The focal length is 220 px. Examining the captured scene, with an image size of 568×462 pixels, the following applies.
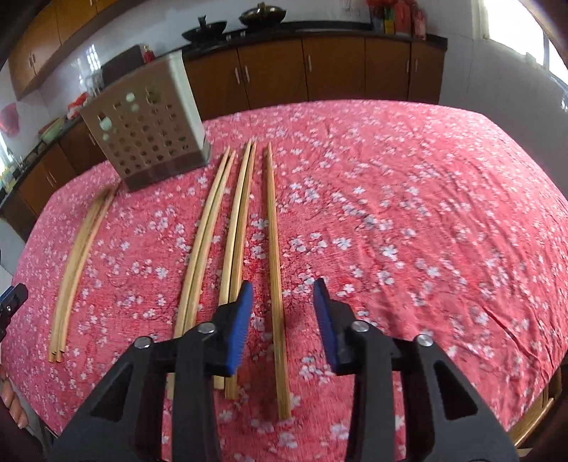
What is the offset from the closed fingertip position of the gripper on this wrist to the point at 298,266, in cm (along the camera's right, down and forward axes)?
(0.9, -1.3, 1.9)

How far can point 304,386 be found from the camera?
0.328 ft

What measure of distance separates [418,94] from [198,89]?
153.7cm

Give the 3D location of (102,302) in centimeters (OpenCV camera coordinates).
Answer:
(-16.7, 6.6, 14.2)

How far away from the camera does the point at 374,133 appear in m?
0.251

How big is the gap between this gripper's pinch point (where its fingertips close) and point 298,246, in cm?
4.0

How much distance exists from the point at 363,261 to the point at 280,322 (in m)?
0.068

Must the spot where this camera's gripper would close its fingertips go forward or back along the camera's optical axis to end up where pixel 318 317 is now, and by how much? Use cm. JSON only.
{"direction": "back", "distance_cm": 2.8}

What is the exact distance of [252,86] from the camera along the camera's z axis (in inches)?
42.62

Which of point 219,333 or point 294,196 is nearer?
point 219,333

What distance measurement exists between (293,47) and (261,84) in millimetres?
303

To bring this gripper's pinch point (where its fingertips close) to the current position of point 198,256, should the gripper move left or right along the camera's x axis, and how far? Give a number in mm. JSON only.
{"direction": "left", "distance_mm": 67}

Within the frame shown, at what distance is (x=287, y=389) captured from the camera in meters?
0.098

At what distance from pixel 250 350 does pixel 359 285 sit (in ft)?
0.262

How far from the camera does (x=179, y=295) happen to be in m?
0.144

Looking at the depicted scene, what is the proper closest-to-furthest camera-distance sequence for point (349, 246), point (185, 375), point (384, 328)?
point (185, 375)
point (384, 328)
point (349, 246)

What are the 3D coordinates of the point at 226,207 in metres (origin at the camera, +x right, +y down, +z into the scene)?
(-0.052, -0.021, 0.193)

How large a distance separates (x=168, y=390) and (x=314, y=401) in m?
0.090

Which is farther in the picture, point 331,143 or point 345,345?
point 331,143

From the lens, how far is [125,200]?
23.2 cm

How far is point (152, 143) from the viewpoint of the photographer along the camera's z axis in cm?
20.1

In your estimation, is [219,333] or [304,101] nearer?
[219,333]

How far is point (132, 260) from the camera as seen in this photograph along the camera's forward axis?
167 millimetres

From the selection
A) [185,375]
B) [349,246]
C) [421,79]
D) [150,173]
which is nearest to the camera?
[185,375]

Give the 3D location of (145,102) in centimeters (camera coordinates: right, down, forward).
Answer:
(-14.0, -13.1, 16.1)

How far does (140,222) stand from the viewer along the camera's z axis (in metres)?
0.198

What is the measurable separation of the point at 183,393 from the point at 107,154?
0.274 metres
